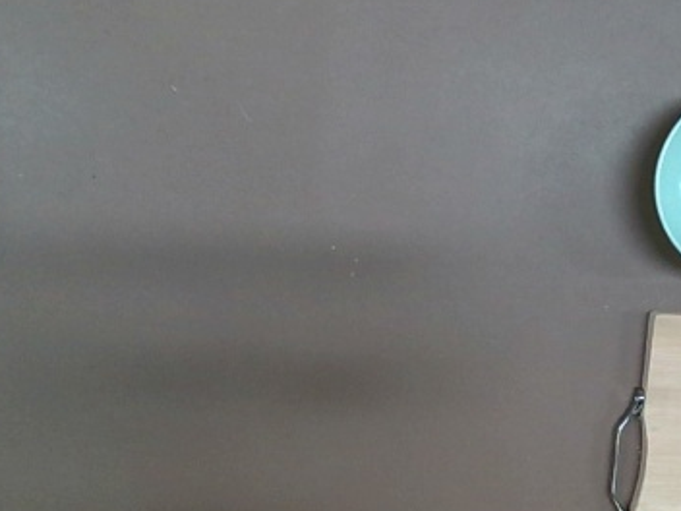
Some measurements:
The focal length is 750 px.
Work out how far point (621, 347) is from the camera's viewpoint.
54 cm

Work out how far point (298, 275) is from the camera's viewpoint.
57 cm

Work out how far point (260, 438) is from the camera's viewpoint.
59 cm

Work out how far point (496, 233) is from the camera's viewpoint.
55 cm

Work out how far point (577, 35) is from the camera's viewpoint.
52 cm

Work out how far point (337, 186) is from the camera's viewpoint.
56 cm

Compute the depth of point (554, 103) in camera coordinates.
53 cm

